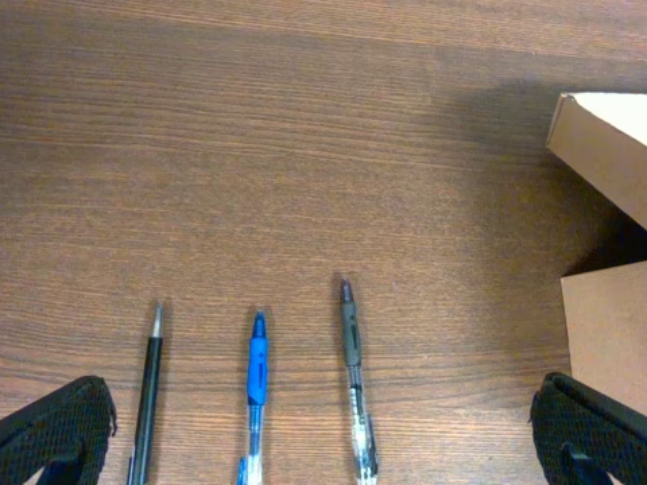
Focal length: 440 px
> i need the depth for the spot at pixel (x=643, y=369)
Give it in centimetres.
Approximately 23.5 cm
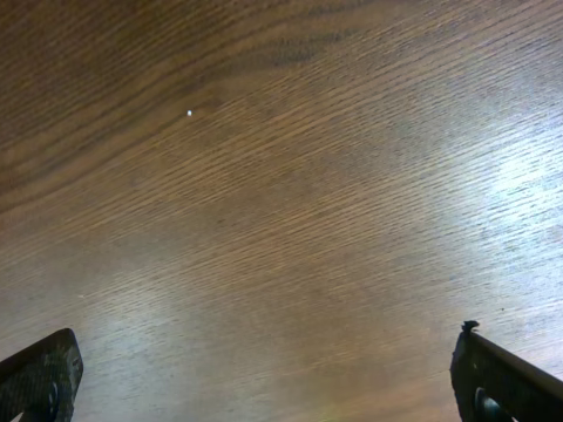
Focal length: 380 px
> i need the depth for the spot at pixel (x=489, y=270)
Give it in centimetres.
Approximately 21.4 cm
